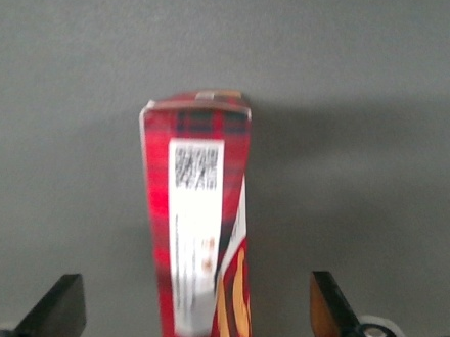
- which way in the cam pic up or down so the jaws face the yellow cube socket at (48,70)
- I can't see the yellow cube socket here.
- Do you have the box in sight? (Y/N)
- Y.
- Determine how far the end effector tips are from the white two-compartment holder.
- I can't answer that: there isn't a white two-compartment holder in the photo.
